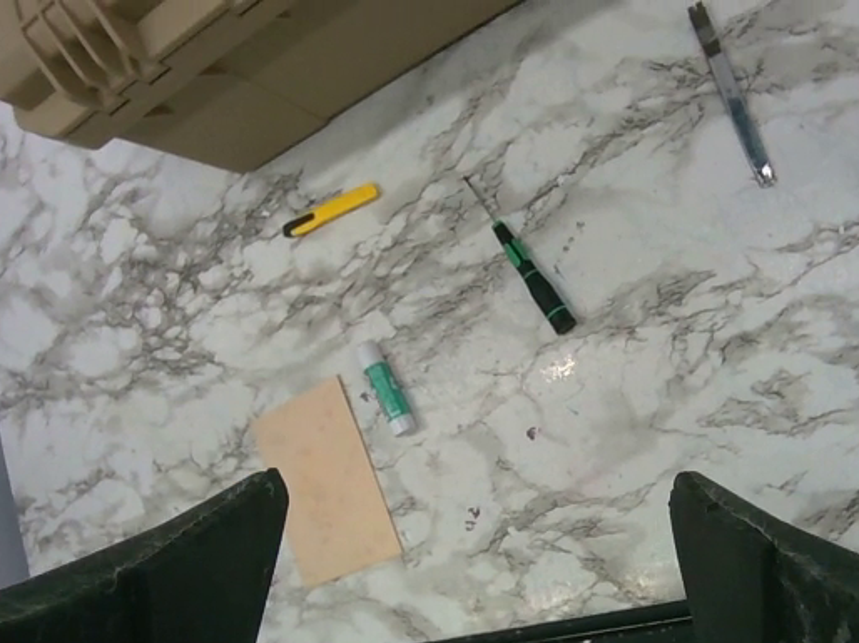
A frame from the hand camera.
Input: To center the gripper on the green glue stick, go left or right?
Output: Left.
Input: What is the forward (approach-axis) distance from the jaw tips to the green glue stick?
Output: 27.2 centimeters.
